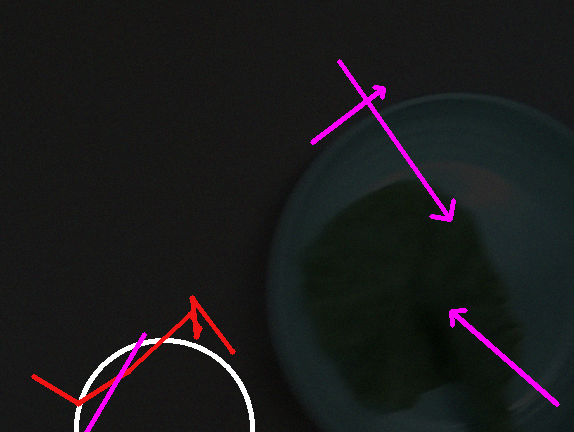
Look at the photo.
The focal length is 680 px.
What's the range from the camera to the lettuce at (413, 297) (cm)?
33.7 centimeters.

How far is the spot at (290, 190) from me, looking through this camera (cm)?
35.8 centimeters.

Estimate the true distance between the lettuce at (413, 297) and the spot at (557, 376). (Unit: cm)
9.2 centimeters.

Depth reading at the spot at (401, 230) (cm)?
34.3 centimeters.

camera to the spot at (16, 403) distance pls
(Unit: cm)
32.5 centimeters.

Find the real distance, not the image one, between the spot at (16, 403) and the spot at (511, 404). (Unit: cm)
24.9 centimeters.

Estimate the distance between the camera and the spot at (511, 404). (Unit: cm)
34.2 centimeters.

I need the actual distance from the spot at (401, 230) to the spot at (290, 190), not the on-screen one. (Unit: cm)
6.1 centimeters.

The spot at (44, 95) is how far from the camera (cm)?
34.7 centimeters.

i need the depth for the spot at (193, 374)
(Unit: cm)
33.7 centimeters.

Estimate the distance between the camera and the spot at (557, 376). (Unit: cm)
35.1 centimeters.

